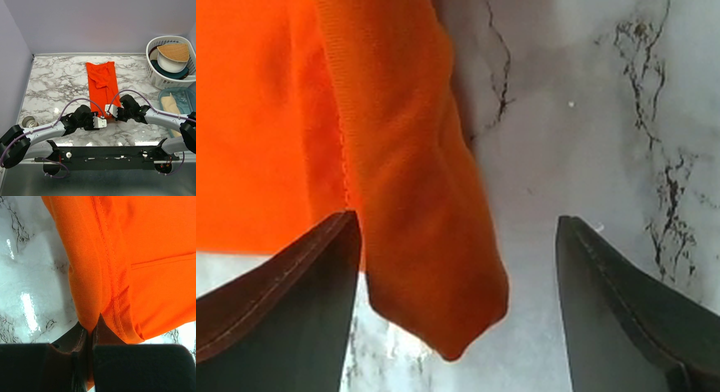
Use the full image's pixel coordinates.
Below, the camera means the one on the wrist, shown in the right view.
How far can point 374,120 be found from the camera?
127 mm

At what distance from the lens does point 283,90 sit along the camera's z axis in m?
0.20

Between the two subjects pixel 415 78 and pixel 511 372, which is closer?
pixel 415 78

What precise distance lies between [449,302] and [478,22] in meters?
0.08

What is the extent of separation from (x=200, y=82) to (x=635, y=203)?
143mm

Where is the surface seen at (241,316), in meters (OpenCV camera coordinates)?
(-0.029, 0.016, 0.090)

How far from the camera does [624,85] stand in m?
0.16

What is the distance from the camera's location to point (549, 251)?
0.18 meters

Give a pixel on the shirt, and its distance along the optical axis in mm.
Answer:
(393, 158), 130 mm

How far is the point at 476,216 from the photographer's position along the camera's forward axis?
0.471 feet

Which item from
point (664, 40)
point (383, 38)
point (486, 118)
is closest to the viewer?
point (383, 38)

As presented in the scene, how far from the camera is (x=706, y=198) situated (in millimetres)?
159

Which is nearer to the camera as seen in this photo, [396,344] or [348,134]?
[348,134]

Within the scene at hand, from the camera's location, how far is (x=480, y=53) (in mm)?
177

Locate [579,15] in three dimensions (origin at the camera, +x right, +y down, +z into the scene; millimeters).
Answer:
(31, -47, 164)

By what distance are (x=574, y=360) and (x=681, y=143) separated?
0.07 m

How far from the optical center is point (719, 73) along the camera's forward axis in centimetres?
15.3

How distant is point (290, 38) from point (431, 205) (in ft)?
0.29
